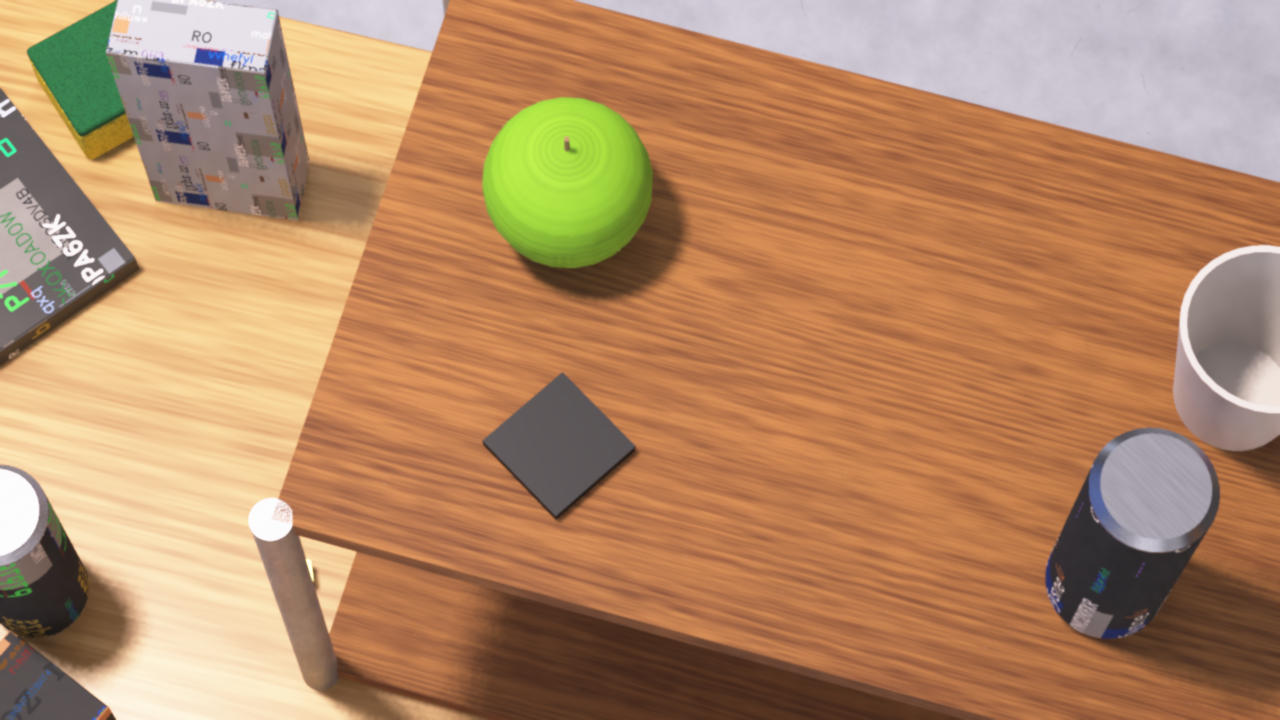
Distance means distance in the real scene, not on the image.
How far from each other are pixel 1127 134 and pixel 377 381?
1.287 m

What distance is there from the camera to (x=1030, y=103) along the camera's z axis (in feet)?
8.262

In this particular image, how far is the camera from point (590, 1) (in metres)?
2.548

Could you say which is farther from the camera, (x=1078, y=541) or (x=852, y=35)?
(x=852, y=35)

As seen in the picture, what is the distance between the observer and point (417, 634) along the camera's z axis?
5.125 ft

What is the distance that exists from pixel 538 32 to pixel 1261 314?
363mm

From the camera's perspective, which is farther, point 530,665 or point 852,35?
point 852,35

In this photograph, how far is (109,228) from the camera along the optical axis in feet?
5.384

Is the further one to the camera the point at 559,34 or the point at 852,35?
the point at 852,35

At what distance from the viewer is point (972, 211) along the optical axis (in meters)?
1.387

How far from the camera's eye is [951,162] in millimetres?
1396

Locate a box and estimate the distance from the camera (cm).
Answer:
[211,104], 153.5 cm

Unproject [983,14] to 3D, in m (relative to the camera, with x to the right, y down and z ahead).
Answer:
(0.293, -0.295, 2.548)

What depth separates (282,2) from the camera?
2544mm

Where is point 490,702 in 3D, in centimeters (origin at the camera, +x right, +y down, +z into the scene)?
(-7.8, 17.8, 154.9)

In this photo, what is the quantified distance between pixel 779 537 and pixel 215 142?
42.7 cm

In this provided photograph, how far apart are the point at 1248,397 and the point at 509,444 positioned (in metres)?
0.335

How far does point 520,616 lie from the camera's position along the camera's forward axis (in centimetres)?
156.6
